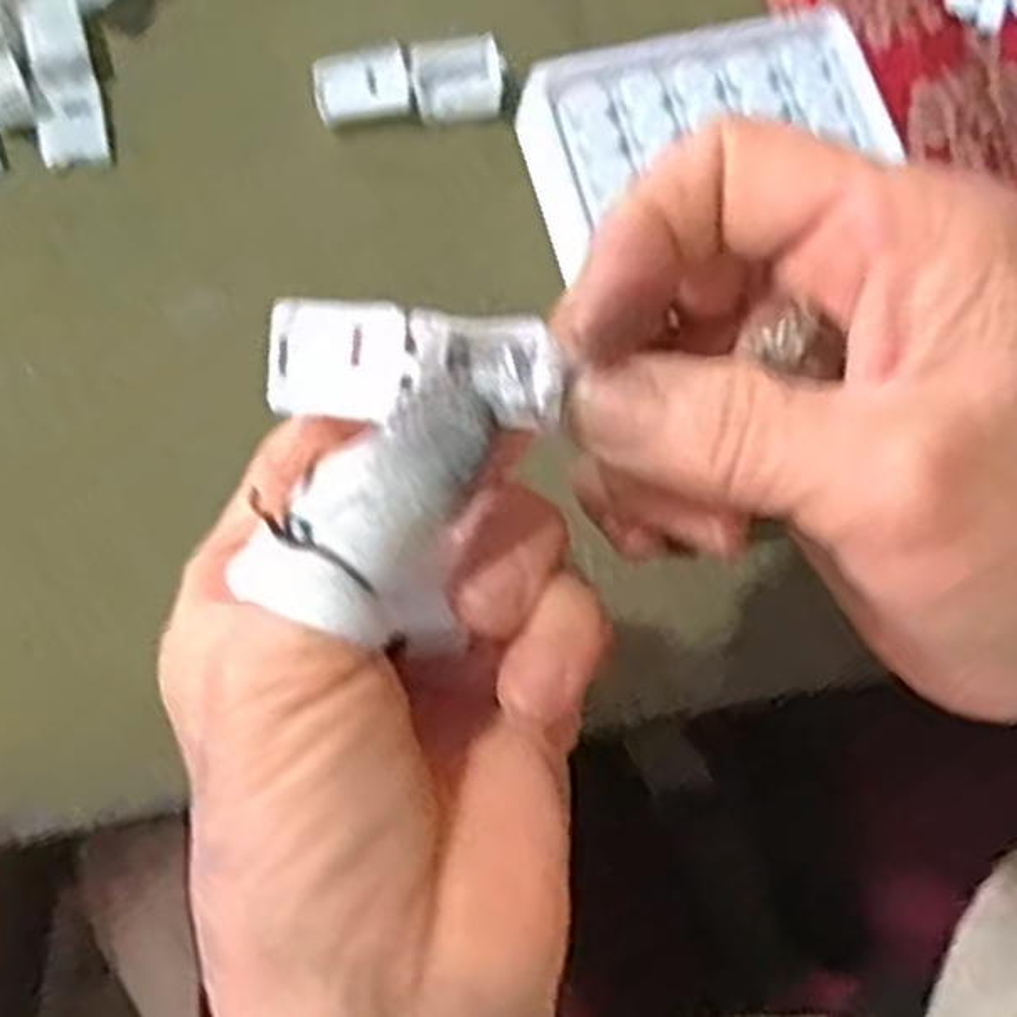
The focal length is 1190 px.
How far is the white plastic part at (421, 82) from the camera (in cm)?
36.4
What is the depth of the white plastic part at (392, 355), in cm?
21.4
